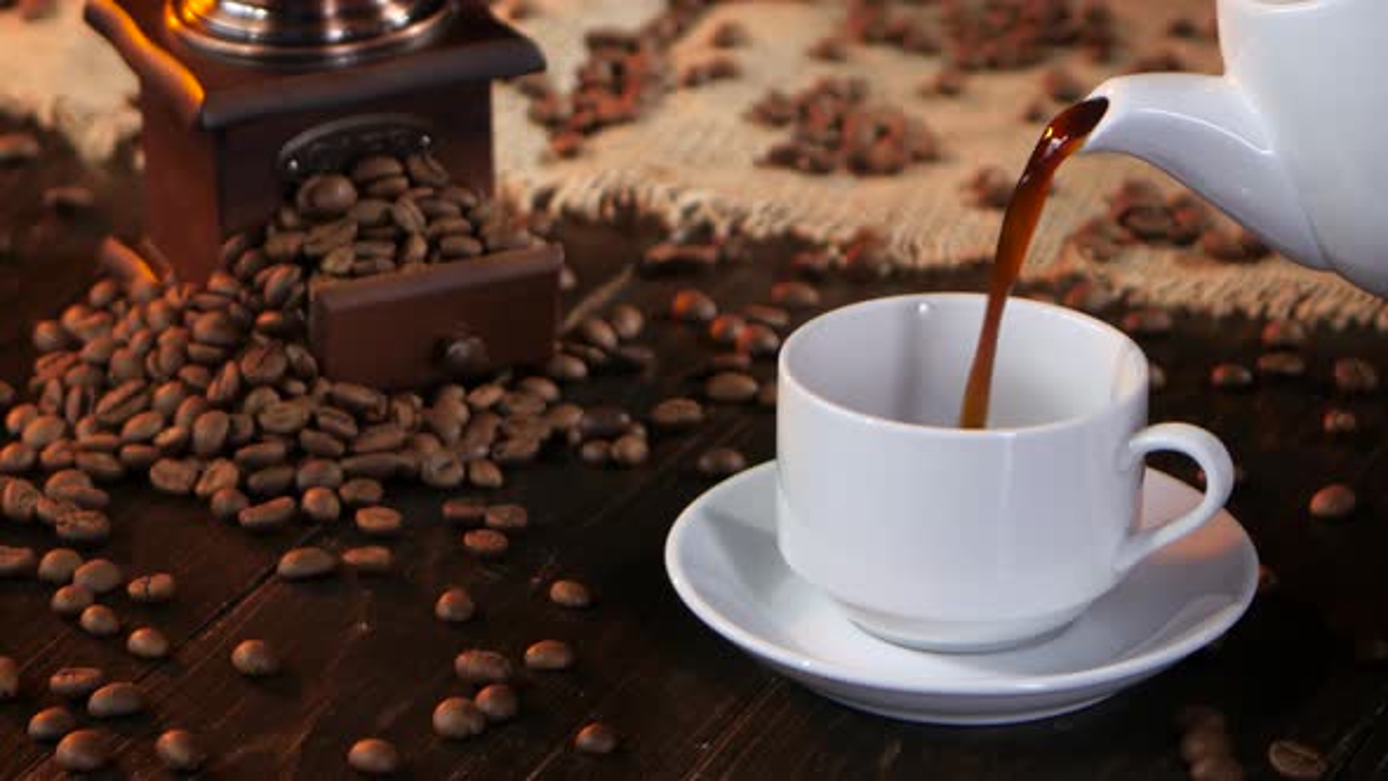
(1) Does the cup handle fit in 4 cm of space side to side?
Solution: yes
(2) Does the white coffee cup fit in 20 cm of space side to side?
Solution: yes
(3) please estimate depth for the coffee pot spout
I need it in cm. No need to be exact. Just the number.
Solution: 86
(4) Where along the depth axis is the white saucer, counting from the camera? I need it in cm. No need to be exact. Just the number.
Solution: 79
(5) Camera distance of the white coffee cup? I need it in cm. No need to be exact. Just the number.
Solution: 78
